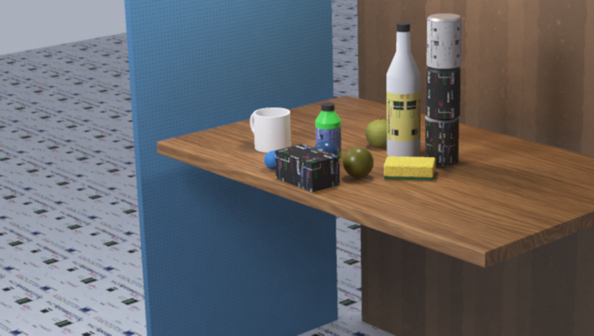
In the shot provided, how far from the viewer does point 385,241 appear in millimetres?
3611

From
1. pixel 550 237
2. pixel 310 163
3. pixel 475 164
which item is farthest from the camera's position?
pixel 475 164

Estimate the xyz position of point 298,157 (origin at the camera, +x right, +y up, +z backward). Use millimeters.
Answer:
(2, 21, -2762)

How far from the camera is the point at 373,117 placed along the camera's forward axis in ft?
10.803

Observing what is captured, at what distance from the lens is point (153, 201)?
3254 mm

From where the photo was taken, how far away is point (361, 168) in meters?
2.794

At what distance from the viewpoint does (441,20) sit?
109.46 inches

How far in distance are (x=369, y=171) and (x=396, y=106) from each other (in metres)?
0.194

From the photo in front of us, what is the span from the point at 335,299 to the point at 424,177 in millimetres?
1032

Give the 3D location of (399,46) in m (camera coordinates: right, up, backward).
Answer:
(0.227, 0.268, -2.903)

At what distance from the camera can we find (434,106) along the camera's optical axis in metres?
2.835

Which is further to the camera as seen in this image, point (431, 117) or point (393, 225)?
point (431, 117)

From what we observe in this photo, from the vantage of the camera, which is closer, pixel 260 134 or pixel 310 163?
pixel 310 163

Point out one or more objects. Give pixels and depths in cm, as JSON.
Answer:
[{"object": "mug", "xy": [271, 129], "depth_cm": 301.2}, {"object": "sponge", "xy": [410, 168], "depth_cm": 279.7}]

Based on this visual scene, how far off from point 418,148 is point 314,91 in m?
0.633

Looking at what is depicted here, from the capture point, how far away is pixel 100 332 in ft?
12.282

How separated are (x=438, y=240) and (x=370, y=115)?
885mm

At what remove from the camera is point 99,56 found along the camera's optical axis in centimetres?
725.6
